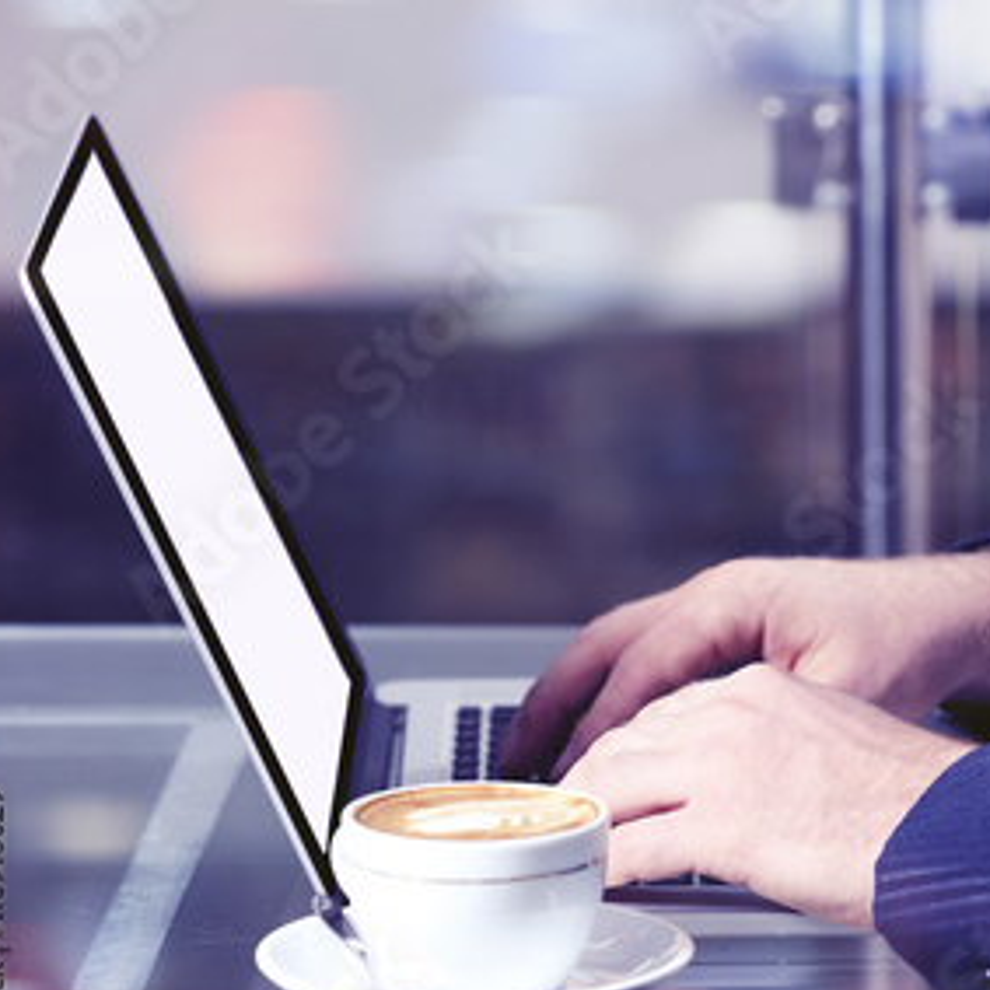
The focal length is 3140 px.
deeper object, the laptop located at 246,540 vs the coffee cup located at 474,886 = The laptop.
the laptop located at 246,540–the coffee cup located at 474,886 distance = 23 cm.
